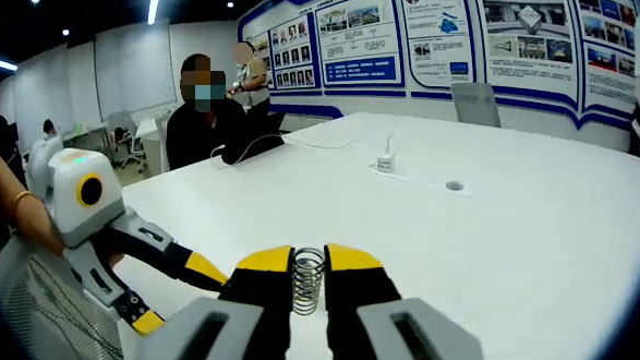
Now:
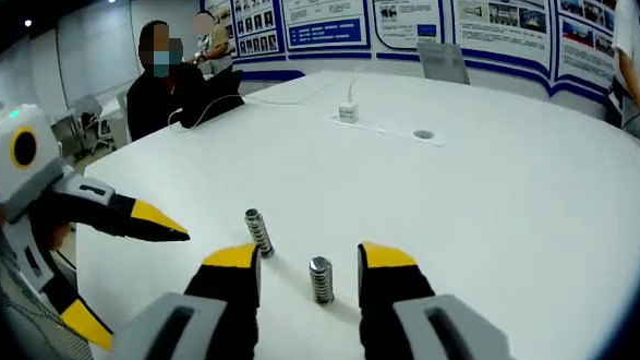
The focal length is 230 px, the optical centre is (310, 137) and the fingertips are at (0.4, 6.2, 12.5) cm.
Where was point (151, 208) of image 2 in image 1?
[204, 261]
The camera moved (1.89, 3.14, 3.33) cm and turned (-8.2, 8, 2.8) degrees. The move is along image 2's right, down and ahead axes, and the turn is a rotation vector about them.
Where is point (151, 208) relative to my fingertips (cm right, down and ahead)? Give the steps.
Match in image 1: (204, 261)
Lens distortion: too large to triangulate
Depth ≈ 13.7 cm
Right of the camera ≈ -12.1 cm
Down from the camera ≈ 5.4 cm
Offset = (right, down, depth) - fingertips = (-12.1, 5.4, 13.7) - (0.4, 6.2, 12.5) = (-12.5, -0.8, 1.2) cm
Between the fingers? no
